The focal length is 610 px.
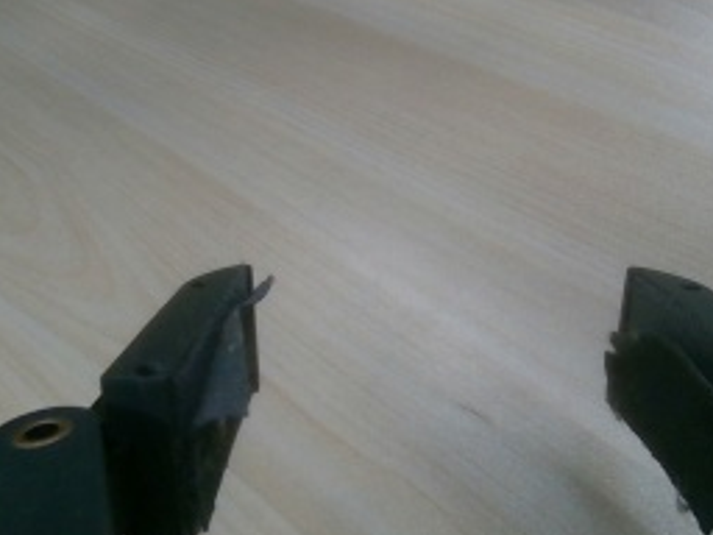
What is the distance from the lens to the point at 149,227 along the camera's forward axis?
0.19m

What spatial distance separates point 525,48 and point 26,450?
18.2 cm

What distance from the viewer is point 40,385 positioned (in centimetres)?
16.3

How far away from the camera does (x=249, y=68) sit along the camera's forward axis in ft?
0.72

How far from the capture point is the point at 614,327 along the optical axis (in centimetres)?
13.9

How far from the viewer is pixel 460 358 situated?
0.14 metres

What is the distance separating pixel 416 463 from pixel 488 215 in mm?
68

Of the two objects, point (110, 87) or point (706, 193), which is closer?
point (706, 193)

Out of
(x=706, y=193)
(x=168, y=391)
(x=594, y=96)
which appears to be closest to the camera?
(x=168, y=391)

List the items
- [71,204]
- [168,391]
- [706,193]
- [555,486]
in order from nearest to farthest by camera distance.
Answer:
[168,391]
[555,486]
[706,193]
[71,204]

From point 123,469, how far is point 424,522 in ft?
0.24

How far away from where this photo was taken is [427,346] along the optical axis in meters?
0.15

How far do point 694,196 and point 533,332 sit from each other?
0.06 metres

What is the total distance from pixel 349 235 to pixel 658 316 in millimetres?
97

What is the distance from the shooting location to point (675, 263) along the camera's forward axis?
14.4 centimetres

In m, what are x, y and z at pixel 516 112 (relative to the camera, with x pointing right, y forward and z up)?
(0.048, 0.181, 0.047)

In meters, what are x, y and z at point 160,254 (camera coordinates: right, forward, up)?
(-0.057, 0.179, 0.004)

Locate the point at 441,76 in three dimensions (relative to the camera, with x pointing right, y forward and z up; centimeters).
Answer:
(2.8, 19.6, 6.2)

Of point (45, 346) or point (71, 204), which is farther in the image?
point (71, 204)

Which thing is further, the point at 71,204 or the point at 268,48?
the point at 268,48

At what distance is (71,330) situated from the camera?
0.560 ft

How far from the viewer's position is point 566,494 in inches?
4.80

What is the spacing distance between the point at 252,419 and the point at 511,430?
0.06 meters
